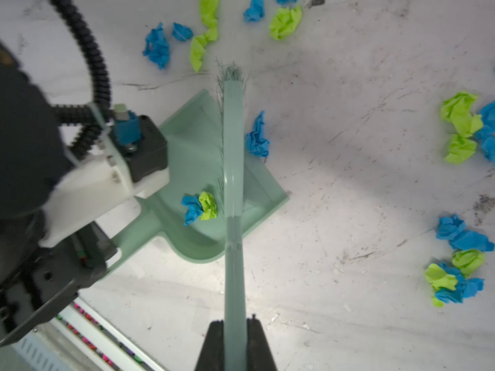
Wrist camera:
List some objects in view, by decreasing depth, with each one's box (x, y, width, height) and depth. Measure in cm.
blue crumpled paper: [143, 23, 27, 47], 26.9 cm
blue crumpled paper: [172, 23, 22, 19], 26.6 cm
yellow-green crumpled paper: [189, 0, 30, 72], 26.3 cm
blue crumpled paper: [181, 196, 23, 30], 25.8 cm
yellow-green crumpled paper: [198, 191, 19, 29], 25.6 cm
blue crumpled paper: [245, 111, 25, 47], 24.9 cm
yellow-green crumpled paper: [269, 5, 34, 35], 23.5 cm
yellow-green crumpled paper: [445, 134, 32, 30], 20.9 cm
yellow-green crumpled paper: [440, 91, 43, 47], 20.7 cm
yellow-green crumpled paper: [452, 249, 33, 29], 20.6 cm
yellow-green crumpled paper: [425, 264, 32, 27], 20.5 cm
blue crumpled paper: [435, 263, 49, 40], 19.5 cm

